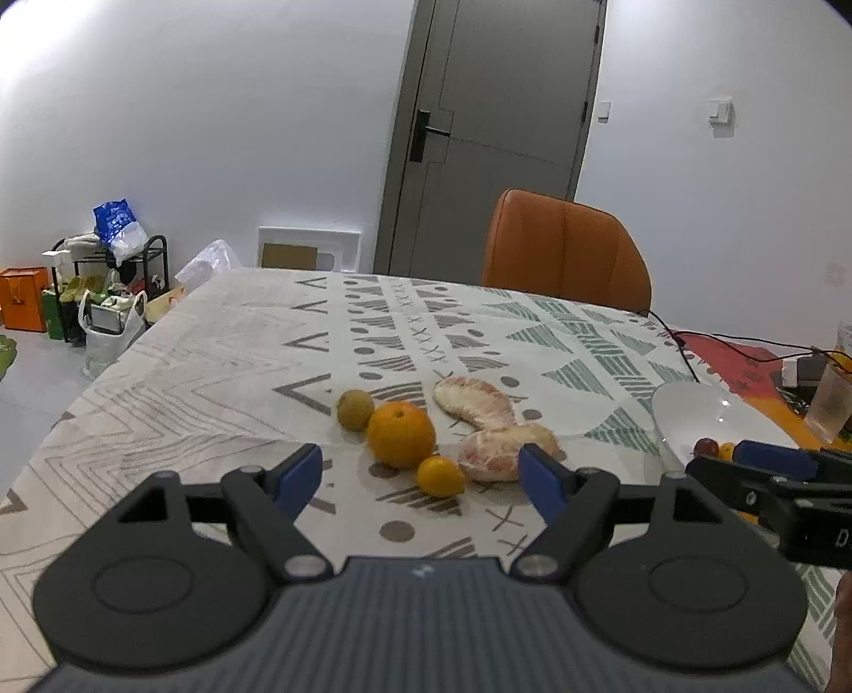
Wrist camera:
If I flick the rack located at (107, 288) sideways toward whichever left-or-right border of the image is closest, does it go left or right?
left
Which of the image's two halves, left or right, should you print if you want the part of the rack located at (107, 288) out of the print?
right
